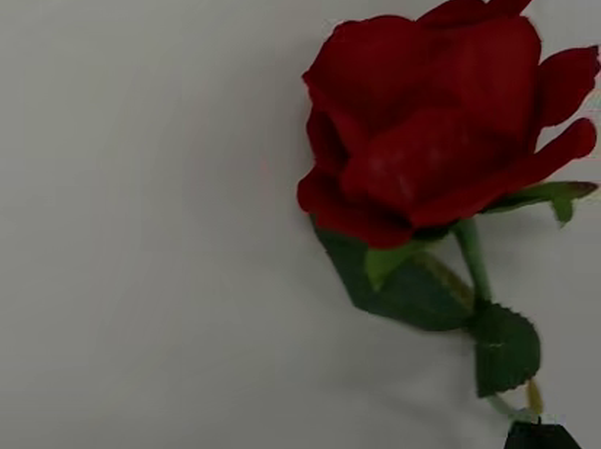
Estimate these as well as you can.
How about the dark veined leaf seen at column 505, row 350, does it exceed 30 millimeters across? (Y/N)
N.
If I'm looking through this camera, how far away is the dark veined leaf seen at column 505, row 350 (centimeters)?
16.6 centimeters.
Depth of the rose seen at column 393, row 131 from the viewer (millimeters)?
145 millimeters.
